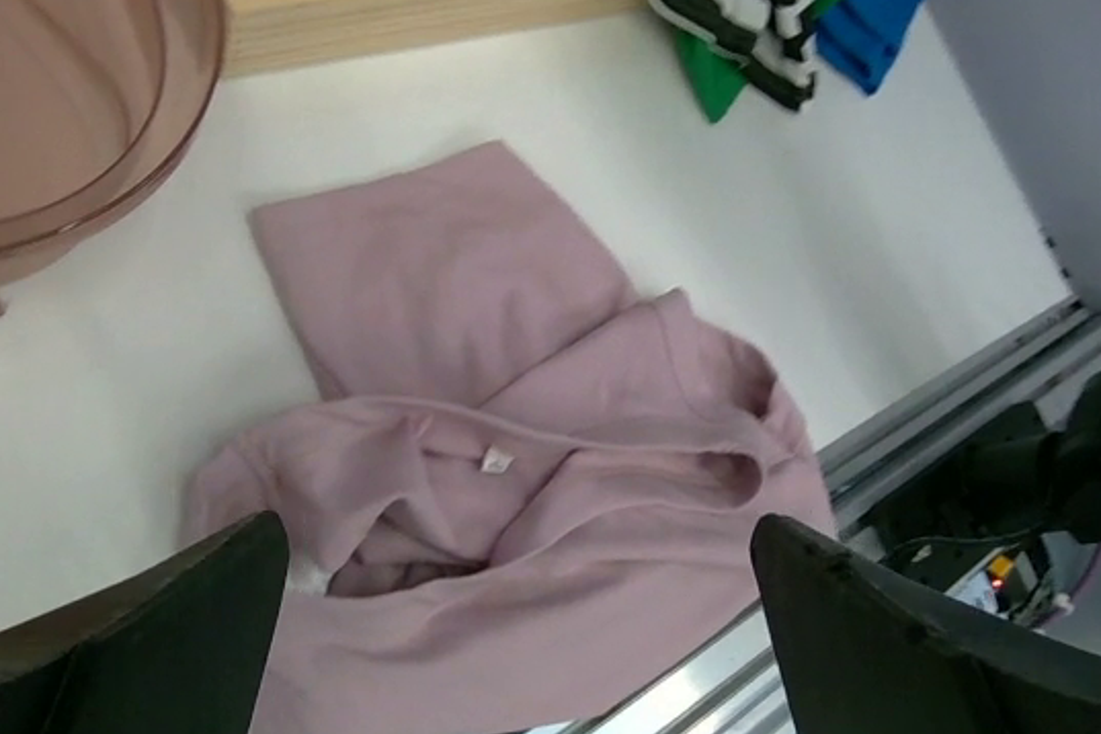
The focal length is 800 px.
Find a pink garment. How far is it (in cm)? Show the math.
Pixel: (534, 470)
Edge pixels: (408, 171), (558, 721)
Size in pixels = sqrt((558 - 408)^2 + (721 - 171)^2) = 570 px
Actual size: about 28.4 cm
Depth = focal length * actual size / size in pixels = 800 * 28.4 / 570 = 39.9 cm
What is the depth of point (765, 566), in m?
0.147
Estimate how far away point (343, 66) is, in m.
0.416
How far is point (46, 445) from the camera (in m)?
0.320
